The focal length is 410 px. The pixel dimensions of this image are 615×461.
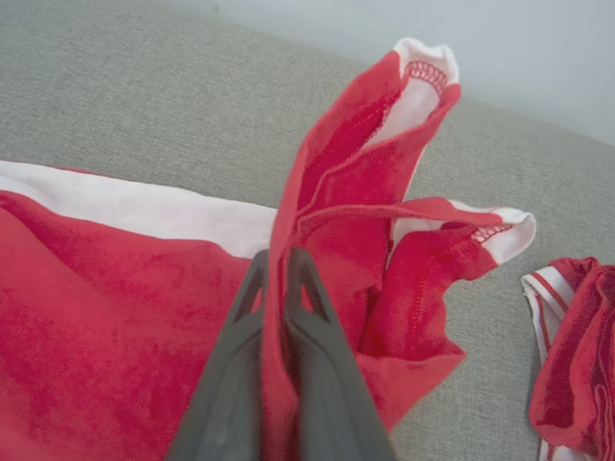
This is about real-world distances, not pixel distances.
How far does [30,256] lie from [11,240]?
1.1cm

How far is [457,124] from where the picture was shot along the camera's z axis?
1.061ft

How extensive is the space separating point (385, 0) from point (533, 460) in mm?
424

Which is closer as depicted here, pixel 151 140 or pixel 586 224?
pixel 151 140

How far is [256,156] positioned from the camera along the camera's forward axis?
256mm

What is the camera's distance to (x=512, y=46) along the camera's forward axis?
1.437 feet

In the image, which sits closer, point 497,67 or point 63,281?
point 63,281

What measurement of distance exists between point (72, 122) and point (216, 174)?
92mm

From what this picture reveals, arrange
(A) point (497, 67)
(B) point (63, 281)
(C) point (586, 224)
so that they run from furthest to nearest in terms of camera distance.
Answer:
(A) point (497, 67) > (C) point (586, 224) > (B) point (63, 281)

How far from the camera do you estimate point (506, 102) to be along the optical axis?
492 mm

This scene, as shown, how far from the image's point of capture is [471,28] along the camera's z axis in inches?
17.03

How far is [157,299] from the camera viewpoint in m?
0.176

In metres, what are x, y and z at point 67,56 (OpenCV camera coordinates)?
(-0.160, -0.116, 0.267)

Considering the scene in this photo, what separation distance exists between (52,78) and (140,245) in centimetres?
14.8

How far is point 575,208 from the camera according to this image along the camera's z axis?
0.307m

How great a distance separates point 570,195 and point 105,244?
324mm

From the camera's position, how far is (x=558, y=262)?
0.246 metres

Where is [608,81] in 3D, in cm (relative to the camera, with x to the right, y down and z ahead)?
(33.0, -16.3, 44.8)

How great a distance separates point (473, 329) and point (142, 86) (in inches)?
10.19

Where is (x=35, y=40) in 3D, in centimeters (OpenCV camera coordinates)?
(-18.3, -12.8, 26.8)

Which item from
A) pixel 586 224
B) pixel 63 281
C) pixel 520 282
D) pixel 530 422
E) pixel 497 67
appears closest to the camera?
pixel 63 281

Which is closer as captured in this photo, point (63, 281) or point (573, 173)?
point (63, 281)

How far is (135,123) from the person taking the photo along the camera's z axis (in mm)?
250
